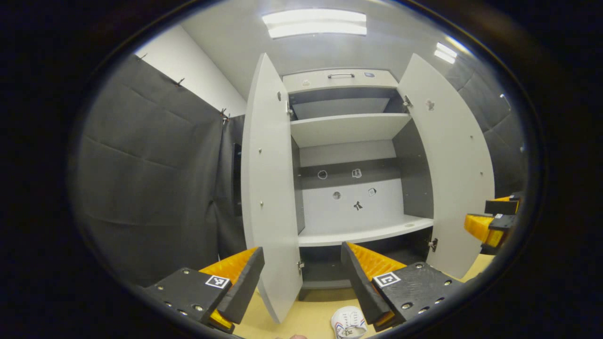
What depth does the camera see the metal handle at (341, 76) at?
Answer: 58.8 cm.
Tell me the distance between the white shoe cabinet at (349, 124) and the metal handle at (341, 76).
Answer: 30.6 cm.
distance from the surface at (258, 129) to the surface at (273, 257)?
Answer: 31.9 cm.
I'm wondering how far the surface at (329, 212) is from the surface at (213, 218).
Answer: 99.6 cm.
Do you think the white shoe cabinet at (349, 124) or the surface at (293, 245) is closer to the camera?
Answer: The surface at (293, 245).
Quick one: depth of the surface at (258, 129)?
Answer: 29.9 cm.
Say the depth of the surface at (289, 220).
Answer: 44.5 cm.
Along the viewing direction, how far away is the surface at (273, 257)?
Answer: 27.2 cm.
